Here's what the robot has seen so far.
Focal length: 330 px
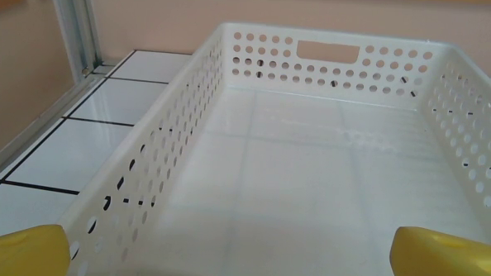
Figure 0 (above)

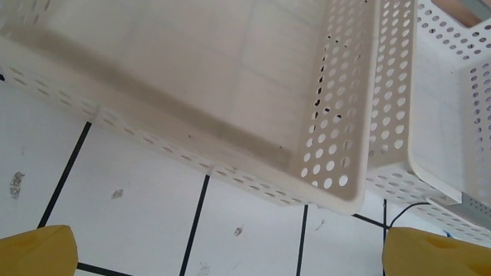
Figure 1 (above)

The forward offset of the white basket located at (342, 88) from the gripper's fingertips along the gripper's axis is 20.9 cm.
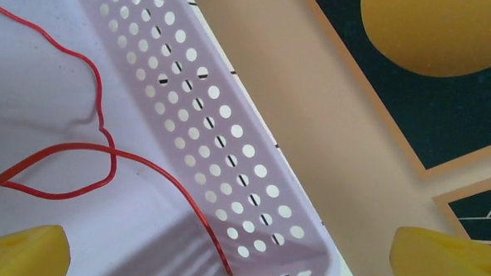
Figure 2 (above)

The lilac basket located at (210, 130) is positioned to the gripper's left.
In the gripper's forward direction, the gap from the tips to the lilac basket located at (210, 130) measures 12.8 cm.
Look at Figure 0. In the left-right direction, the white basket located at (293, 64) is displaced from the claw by 7.7 cm right.
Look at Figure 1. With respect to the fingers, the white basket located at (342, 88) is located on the right.
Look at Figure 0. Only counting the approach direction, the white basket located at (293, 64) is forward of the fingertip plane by 30.7 cm.
